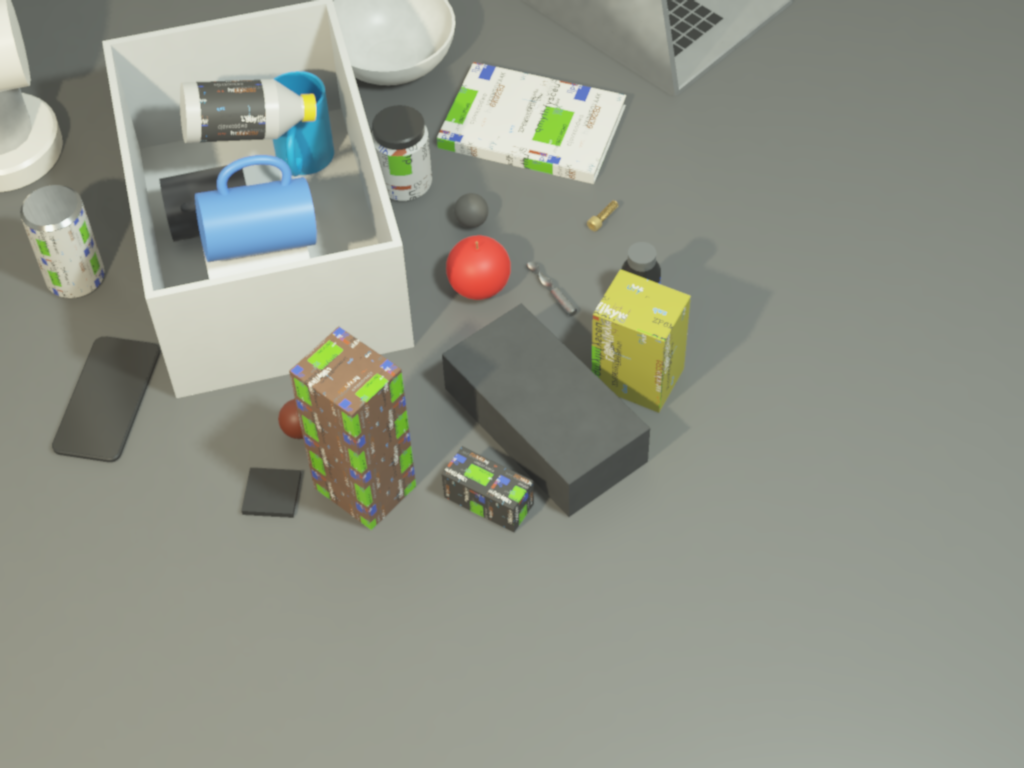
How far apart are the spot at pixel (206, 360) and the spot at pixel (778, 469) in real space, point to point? About 61 centimetres
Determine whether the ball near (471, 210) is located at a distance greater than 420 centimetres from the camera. No
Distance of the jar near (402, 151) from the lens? About 197 centimetres
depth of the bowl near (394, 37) About 220 centimetres
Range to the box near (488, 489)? About 175 centimetres
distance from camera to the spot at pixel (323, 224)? About 202 centimetres
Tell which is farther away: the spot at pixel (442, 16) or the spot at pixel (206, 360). The spot at pixel (442, 16)
